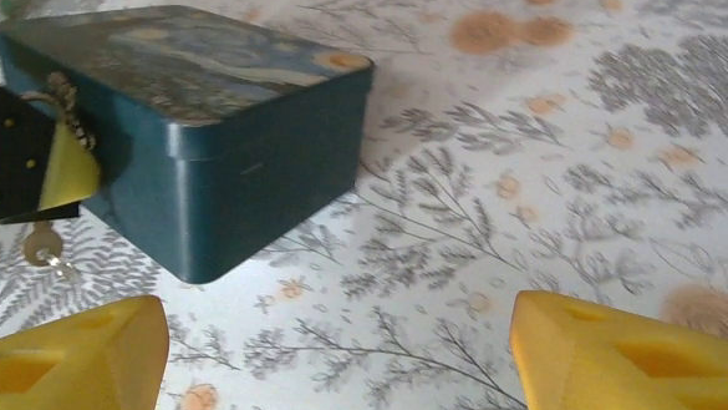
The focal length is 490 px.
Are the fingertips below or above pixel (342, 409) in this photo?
above
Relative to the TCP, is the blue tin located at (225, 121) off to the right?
no
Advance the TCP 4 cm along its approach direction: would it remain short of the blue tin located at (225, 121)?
yes
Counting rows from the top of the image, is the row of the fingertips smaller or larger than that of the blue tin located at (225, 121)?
larger
